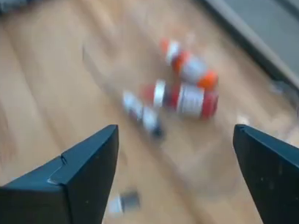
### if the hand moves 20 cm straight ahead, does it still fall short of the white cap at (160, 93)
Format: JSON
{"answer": true}

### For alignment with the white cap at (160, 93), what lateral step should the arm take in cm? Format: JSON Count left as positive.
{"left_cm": 1.1}

